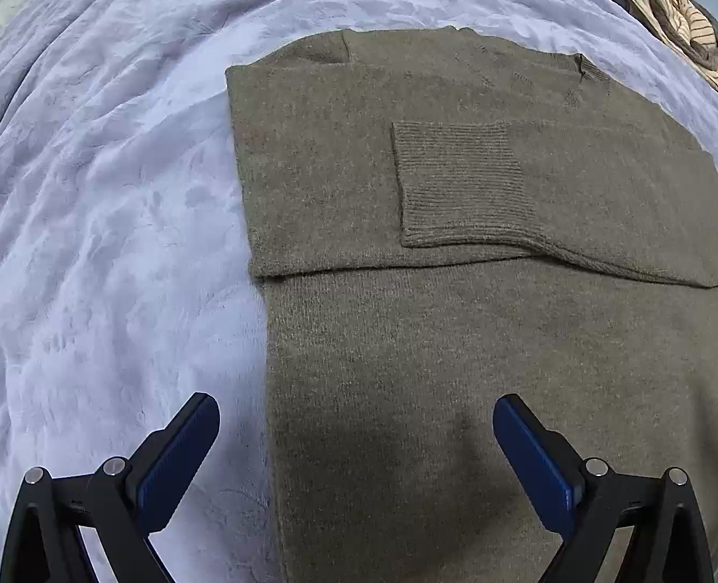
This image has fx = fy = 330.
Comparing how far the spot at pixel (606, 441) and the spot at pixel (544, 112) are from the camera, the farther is the spot at pixel (544, 112).
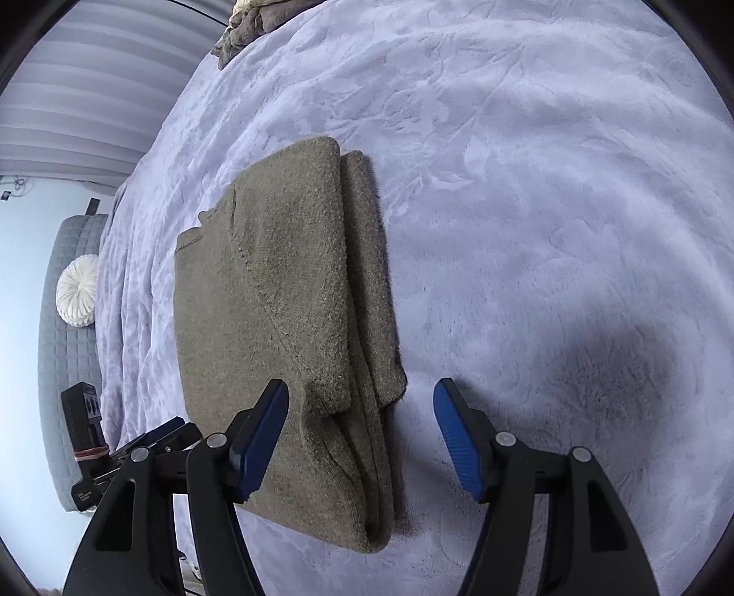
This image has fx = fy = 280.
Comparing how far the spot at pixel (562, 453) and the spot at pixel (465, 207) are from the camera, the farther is the spot at pixel (465, 207).
